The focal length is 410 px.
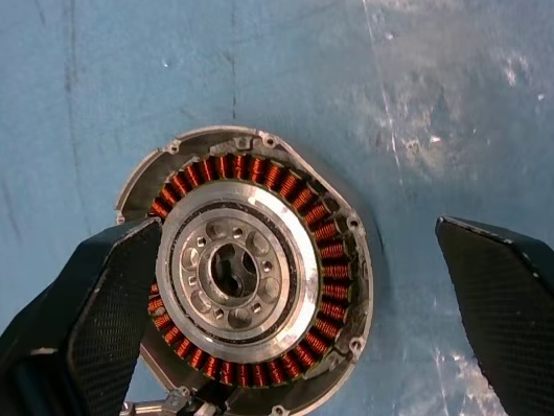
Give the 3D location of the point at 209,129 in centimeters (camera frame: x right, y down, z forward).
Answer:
(-2.2, -2.6, 13.5)

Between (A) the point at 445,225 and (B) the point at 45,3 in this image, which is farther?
(B) the point at 45,3

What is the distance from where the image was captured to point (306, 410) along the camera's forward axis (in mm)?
128

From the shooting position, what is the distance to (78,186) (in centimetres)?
20.3

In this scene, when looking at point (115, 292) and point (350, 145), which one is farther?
point (350, 145)

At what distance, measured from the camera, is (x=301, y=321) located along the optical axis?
13.1cm

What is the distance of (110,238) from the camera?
0.08m

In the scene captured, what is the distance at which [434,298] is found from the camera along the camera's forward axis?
0.452 ft

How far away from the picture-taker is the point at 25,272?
0.732ft

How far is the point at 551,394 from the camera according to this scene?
67 millimetres

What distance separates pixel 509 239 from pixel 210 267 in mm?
93

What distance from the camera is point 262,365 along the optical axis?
13.8cm

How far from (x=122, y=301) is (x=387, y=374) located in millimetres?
105

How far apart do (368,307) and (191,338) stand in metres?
0.06

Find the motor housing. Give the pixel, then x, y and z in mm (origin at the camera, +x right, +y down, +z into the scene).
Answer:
(251, 275), at (-9, 23, 139)

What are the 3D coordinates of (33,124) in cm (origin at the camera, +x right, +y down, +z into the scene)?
(-13.0, -4.5, 21.4)

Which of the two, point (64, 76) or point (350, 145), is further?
point (64, 76)

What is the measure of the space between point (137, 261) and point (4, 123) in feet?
0.64
